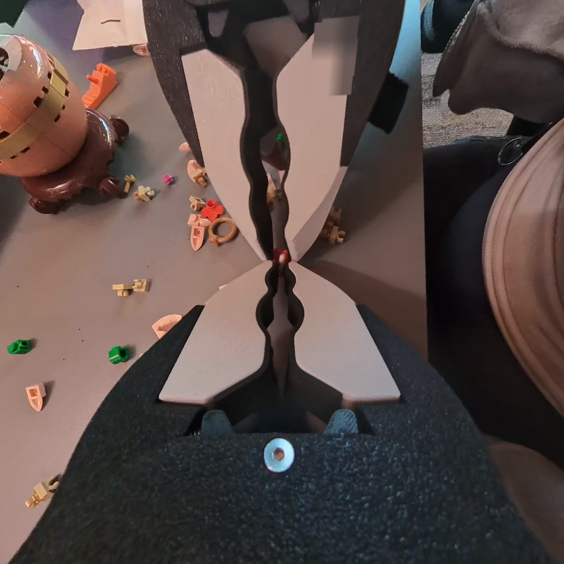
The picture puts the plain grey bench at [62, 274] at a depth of 17.9 centimeters.
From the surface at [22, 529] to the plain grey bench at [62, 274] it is 14.8 centimeters.
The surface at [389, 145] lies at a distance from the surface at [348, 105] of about 8.8 centimeters.
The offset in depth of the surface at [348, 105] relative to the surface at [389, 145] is -7.2 centimeters.
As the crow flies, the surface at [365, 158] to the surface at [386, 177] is 1.9 centimeters.
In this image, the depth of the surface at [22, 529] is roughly 13.4 centimeters.
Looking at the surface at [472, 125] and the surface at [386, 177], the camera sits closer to the surface at [386, 177].
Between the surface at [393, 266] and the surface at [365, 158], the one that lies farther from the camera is the surface at [365, 158].
